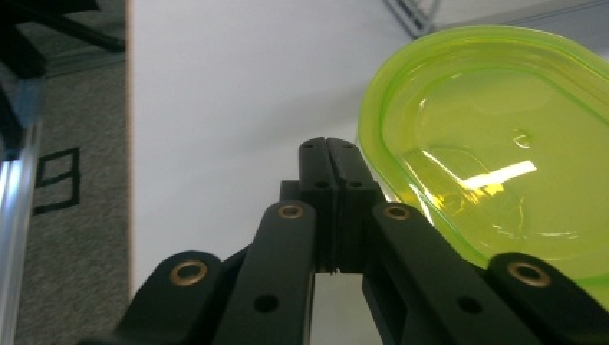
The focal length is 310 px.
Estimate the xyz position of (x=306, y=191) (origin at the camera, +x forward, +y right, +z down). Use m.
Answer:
(0.084, 0.001, 0.005)

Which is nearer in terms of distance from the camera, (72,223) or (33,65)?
(72,223)

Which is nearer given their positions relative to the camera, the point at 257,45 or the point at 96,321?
the point at 257,45

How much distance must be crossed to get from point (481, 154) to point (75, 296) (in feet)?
3.528

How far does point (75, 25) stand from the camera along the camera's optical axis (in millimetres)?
1170

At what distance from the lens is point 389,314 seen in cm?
6.9

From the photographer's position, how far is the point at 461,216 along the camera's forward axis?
13.9cm

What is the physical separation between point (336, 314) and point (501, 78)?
6.12 inches

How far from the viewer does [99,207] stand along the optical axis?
97.6 centimetres

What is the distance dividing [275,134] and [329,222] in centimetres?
9.9

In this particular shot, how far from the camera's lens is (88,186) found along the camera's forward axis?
3.320 ft

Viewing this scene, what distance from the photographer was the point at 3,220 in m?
0.970

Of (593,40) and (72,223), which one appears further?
(72,223)

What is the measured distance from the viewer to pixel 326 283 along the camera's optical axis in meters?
0.136

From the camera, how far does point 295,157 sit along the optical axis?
0.168m

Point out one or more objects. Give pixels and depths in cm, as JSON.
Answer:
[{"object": "green lid", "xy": [496, 144], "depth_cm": 16.3}]

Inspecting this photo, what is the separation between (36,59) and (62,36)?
0.664 ft

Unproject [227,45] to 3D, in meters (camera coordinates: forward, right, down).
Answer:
(0.210, -0.052, -0.086)
